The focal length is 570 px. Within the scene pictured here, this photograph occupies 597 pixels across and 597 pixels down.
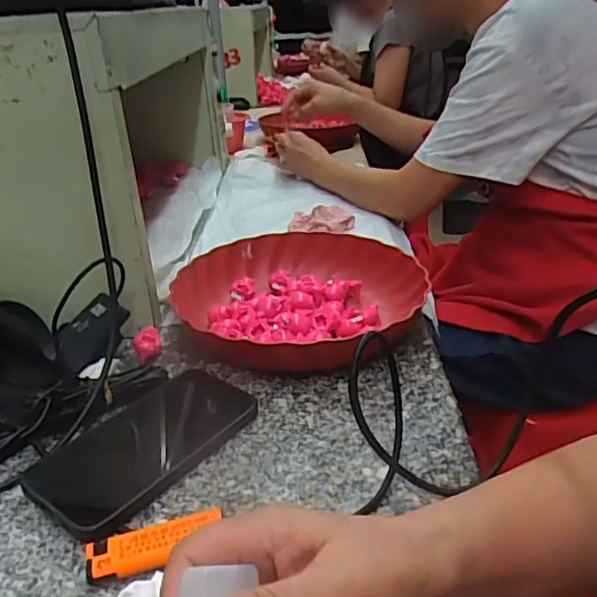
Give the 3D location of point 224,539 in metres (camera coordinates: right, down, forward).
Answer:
(-0.031, 0.100, 0.237)

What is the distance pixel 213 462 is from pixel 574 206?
587 millimetres

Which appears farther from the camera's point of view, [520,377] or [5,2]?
[520,377]

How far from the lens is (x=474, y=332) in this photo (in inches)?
30.94

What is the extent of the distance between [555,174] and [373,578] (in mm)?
651

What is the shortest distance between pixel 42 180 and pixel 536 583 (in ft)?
1.535

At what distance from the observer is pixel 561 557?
0.964 feet

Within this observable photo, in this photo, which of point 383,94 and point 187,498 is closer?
point 187,498

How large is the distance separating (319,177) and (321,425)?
638mm

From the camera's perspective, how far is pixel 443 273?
3.028 ft

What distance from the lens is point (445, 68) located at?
1.757 metres

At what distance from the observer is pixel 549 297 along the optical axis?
29.96 inches

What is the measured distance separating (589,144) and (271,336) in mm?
477

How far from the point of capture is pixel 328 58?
213.6 centimetres

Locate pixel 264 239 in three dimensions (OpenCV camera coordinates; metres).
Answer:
(-0.040, -0.069, 0.673)

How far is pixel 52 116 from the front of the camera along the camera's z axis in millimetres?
452

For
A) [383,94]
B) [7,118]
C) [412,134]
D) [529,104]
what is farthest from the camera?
[383,94]

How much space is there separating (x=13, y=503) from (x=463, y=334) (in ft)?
1.930

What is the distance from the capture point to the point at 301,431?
439 millimetres

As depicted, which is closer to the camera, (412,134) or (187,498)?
(187,498)

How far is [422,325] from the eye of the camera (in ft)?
1.847

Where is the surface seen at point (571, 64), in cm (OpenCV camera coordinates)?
(32.4, -27.8, 68.0)

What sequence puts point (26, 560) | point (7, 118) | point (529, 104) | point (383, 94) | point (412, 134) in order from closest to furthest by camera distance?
point (26, 560)
point (7, 118)
point (529, 104)
point (412, 134)
point (383, 94)
